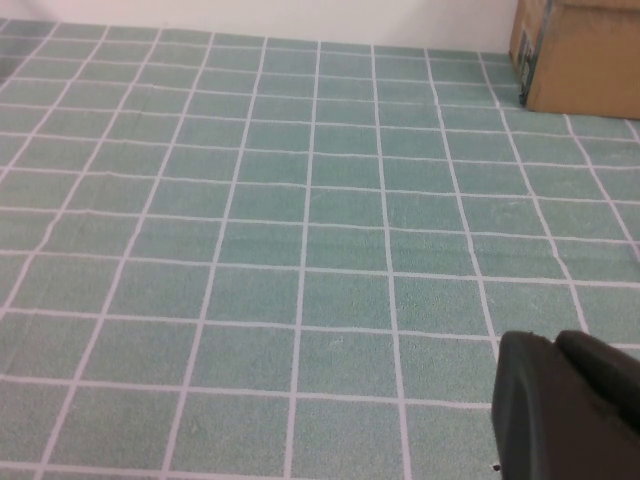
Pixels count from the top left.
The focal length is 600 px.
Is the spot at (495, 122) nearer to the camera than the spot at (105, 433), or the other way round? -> the spot at (105, 433)
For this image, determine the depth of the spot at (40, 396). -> 280 mm
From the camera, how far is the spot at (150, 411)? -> 275 mm
